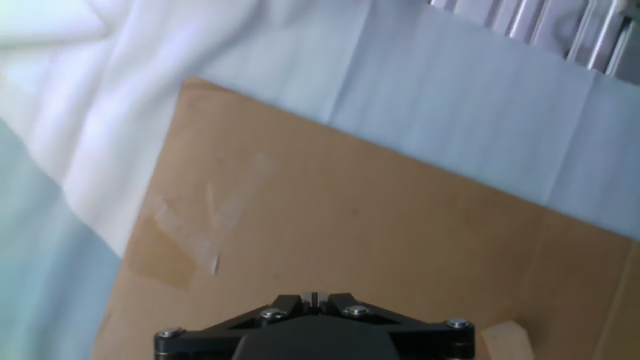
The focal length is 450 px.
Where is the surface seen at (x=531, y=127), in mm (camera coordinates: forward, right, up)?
(422, 194, 45)

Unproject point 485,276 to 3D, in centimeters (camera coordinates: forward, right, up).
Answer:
(41.8, 15.0, -9.3)

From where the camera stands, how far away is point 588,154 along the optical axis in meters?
0.424

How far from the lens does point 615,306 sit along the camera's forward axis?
42.1 cm

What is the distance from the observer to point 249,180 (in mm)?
411

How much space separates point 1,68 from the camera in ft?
1.327

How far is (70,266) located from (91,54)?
0.192 metres

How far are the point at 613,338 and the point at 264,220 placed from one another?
34.2 centimetres

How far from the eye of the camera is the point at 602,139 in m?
0.424

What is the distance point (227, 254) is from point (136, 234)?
0.274 feet

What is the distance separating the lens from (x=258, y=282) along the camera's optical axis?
1.356 ft

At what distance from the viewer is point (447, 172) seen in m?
0.417

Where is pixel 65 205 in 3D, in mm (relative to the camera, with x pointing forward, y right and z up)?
(409, -232, -27)

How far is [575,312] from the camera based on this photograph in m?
0.420

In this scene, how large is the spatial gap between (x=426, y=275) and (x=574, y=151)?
0.180 m

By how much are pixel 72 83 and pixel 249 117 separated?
0.528 feet

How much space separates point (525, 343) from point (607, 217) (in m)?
0.142

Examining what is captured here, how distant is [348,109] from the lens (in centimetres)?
41.7
